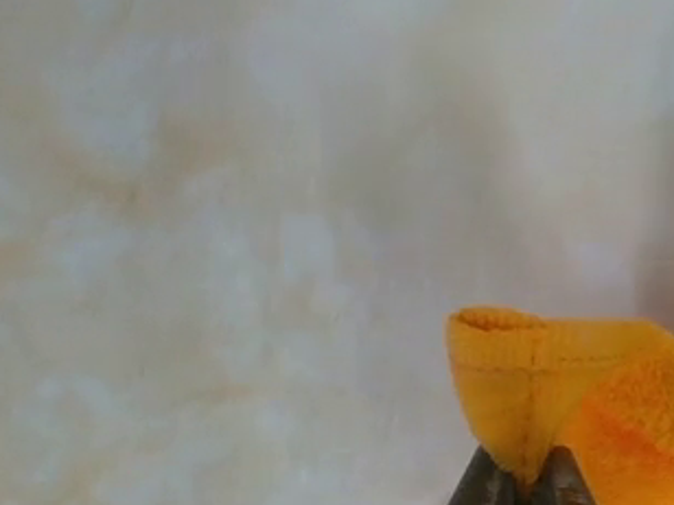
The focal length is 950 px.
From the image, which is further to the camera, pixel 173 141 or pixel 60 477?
pixel 60 477

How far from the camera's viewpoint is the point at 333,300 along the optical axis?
0.712 ft

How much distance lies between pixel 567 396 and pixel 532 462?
0.017 meters

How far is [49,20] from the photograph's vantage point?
0.218 meters

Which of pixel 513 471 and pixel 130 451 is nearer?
pixel 513 471

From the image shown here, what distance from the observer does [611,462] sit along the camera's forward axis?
0.172 metres

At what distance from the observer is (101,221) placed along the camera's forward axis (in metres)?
0.225

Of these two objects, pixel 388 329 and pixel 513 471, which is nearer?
pixel 513 471

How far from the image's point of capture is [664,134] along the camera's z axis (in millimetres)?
191

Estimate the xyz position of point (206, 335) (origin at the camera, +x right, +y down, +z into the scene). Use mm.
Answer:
(-29, 20, 226)

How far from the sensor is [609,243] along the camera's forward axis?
0.653 ft

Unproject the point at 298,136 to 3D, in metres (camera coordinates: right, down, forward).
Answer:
(-0.007, -0.024, 0.210)

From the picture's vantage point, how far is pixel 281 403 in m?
0.226

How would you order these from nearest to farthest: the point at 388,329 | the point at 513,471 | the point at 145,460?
the point at 513,471
the point at 388,329
the point at 145,460

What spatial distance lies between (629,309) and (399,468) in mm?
67

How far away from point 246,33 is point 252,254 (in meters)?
0.047

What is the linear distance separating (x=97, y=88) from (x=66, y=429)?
82 mm

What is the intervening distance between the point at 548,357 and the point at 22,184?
0.132 m

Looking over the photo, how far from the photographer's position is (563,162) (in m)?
0.198

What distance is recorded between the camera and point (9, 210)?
0.230m

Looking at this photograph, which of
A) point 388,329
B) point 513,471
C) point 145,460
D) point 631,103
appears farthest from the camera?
point 145,460

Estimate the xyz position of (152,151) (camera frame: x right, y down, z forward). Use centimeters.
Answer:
(-3.8, -2.1, 21.9)

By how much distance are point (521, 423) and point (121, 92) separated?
121 mm
